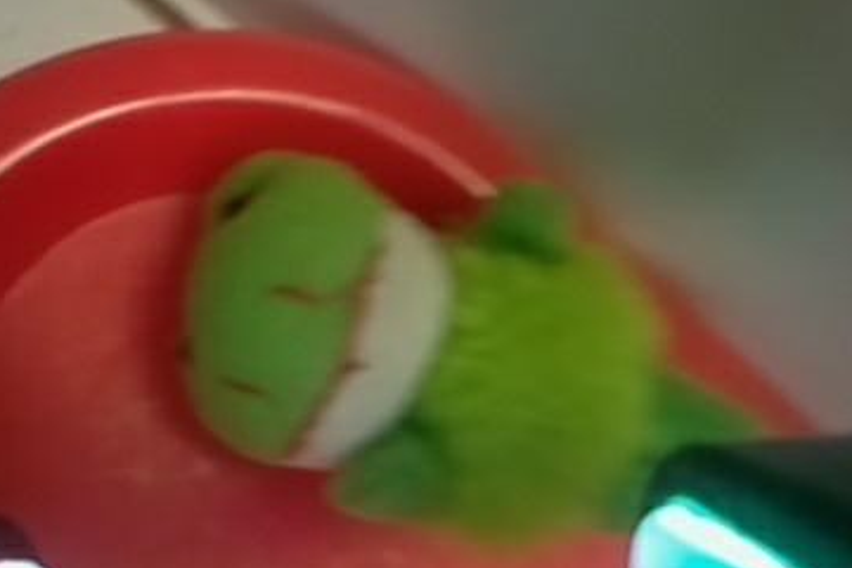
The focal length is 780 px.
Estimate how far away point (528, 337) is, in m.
0.09
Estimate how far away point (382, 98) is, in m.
0.10
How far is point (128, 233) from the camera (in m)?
0.10
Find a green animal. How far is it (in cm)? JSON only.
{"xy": [427, 363], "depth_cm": 8.7}
